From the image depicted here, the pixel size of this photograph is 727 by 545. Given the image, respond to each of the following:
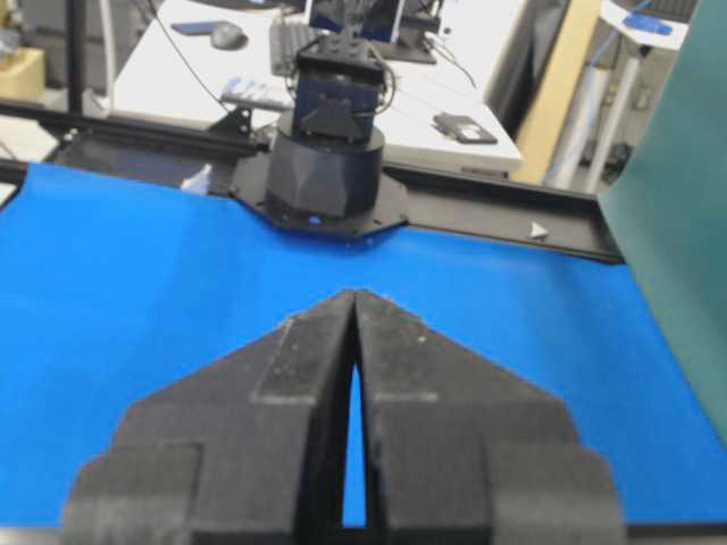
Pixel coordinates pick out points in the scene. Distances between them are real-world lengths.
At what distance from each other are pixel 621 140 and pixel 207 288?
108.20 inches

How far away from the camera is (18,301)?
590 millimetres

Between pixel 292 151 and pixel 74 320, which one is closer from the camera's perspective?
pixel 74 320

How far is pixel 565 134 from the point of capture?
2925mm

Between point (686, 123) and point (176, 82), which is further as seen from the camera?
point (176, 82)

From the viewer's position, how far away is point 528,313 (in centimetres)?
72.6

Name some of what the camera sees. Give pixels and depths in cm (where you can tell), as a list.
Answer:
- keyboard [285, 47]
- white desk [454, 102]: 137.0 cm

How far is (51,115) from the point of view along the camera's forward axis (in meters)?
0.898

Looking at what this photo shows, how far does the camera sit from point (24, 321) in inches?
22.47

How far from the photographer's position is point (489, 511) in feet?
0.255

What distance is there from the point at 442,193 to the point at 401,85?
1.772 feet

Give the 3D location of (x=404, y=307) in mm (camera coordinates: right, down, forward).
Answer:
(44, 23, 695)

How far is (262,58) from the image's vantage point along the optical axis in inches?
54.50

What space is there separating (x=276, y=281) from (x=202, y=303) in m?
0.081

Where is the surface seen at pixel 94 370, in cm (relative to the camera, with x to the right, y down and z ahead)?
(-19.4, 6.5, 54.3)

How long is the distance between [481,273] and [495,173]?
485 millimetres

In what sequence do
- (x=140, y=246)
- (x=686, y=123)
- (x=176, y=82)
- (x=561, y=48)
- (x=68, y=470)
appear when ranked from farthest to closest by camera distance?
(x=561, y=48)
(x=176, y=82)
(x=686, y=123)
(x=140, y=246)
(x=68, y=470)

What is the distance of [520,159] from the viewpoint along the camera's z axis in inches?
47.37
